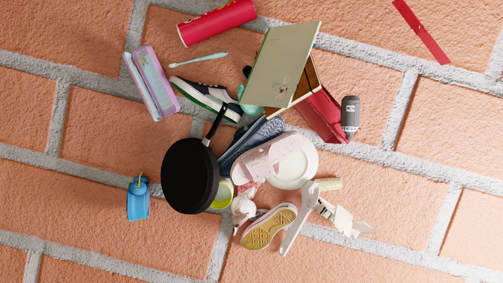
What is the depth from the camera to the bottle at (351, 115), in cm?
90.2
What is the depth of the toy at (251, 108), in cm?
104.1
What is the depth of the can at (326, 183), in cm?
110.2
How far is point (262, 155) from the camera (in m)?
0.99
